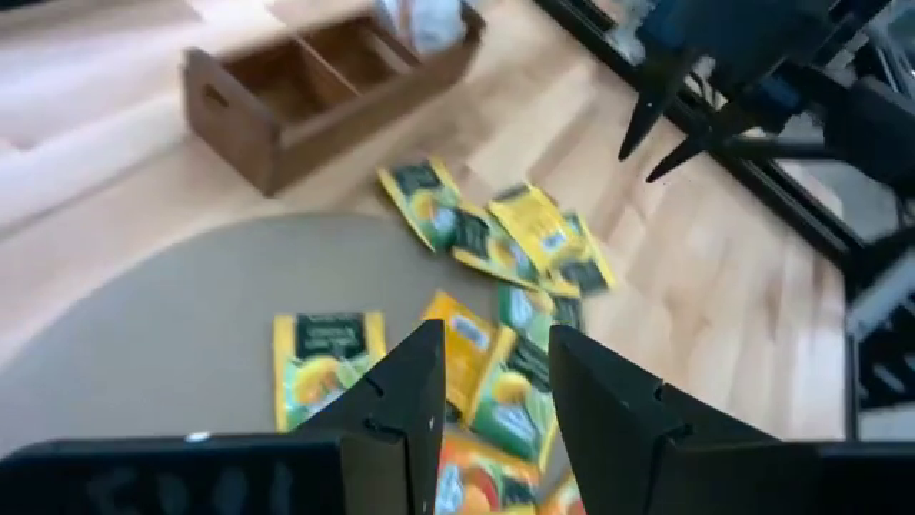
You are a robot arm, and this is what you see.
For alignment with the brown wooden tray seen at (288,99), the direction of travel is left.
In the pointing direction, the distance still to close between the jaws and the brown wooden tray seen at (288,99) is 26.3 centimeters.
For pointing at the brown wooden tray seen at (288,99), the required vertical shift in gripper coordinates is up.
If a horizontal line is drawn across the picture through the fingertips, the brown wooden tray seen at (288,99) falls above it.
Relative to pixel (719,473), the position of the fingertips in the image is higher.
